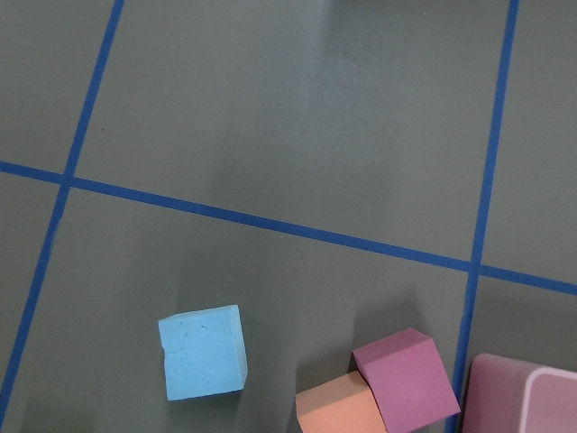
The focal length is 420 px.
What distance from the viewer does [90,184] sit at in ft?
1.317

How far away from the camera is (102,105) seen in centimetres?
41.1

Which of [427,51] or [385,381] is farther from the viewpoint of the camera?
[427,51]

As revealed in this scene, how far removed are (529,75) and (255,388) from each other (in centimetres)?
40.9

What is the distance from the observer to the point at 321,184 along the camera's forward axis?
0.404 metres

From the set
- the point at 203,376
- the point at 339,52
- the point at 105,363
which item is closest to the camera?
the point at 203,376

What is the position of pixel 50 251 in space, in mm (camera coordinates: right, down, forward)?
(-225, 34, 393)

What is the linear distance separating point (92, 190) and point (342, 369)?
0.955 ft

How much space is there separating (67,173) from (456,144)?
0.382 m

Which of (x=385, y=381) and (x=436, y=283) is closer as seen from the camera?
(x=385, y=381)

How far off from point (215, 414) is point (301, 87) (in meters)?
0.322

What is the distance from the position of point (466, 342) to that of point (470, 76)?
261mm

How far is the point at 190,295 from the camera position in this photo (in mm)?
390

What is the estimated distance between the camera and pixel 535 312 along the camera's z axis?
39.2 cm

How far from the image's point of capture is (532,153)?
1.346 ft

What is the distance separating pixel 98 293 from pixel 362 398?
0.254 metres

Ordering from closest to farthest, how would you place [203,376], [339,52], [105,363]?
[203,376], [105,363], [339,52]

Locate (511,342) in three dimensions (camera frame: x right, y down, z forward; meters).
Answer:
(0.209, 0.119, 0.389)

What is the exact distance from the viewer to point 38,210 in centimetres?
39.8

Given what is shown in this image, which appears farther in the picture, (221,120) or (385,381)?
(221,120)

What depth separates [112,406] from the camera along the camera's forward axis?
1.239 feet

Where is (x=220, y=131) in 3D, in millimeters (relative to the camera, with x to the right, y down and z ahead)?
(-67, -82, 409)

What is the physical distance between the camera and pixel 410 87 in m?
0.417
